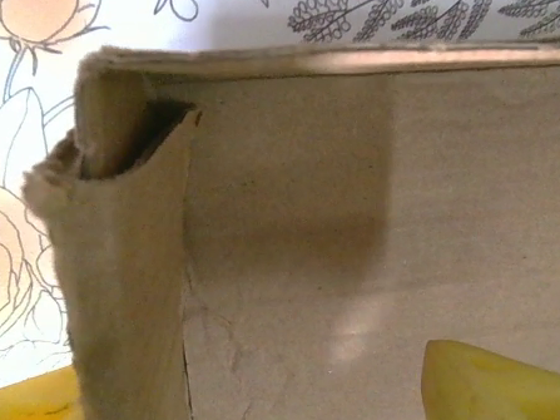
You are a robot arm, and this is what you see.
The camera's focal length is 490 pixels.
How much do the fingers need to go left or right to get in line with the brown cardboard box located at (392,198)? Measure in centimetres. 2.3cm right.
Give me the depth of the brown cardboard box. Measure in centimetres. Approximately 10.8cm.
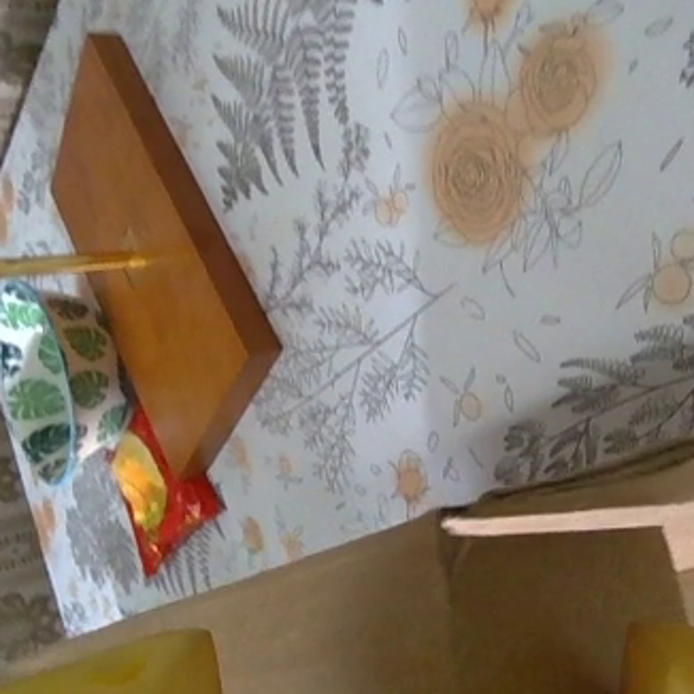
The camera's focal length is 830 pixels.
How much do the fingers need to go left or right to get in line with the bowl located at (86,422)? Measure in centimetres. 17.5cm left.
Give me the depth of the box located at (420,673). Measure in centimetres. Approximately 8.8cm.
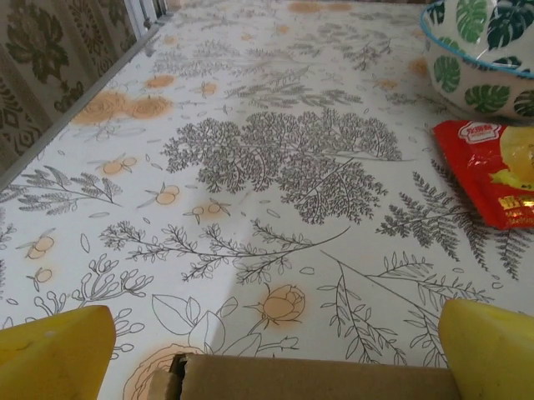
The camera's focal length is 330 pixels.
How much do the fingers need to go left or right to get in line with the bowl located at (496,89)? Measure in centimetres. 12.5cm right.
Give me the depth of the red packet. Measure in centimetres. Approximately 18.3cm.
